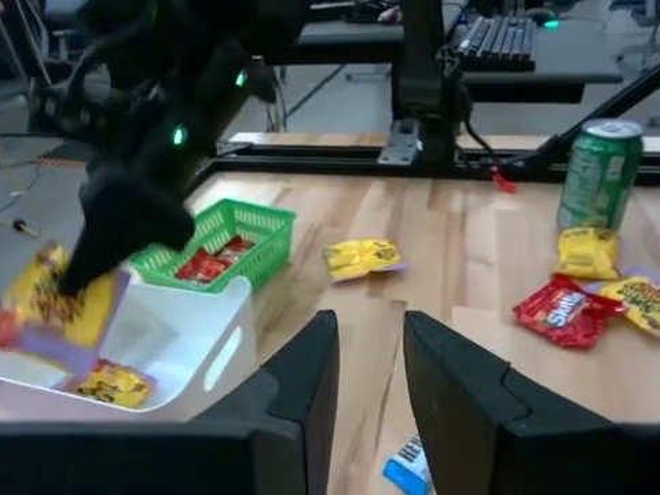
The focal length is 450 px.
The green basket at <248, 228> is positioned to the gripper's left.
Only counting the approach direction, the green basket at <248, 228> is forward of the fingertip plane by 16.6 in.
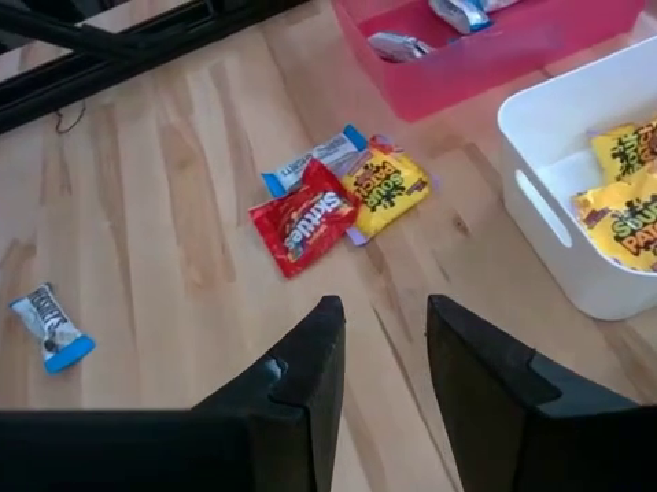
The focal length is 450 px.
The red packet at <305, 218> is positioned to the gripper's left.
Only counting the approach direction, the yellow packet at <383, 191> is forward of the fingertip plane by 9.4 in.
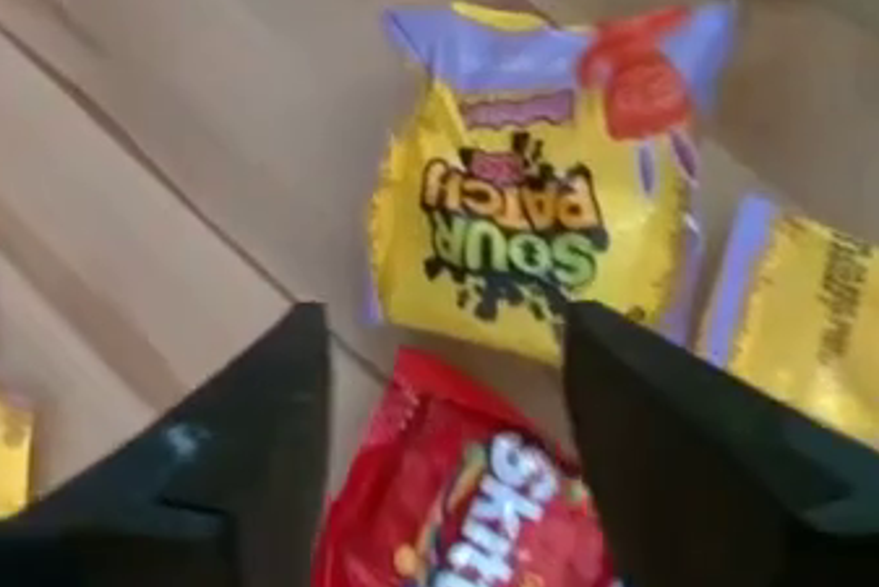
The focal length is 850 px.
The yellow Sour Patch packet at <530, 204> is positioned to the gripper's right.
Only counting the approach direction, the yellow Sour Patch packet at <530, 204> is forward of the fingertip plane by 2.4 in.
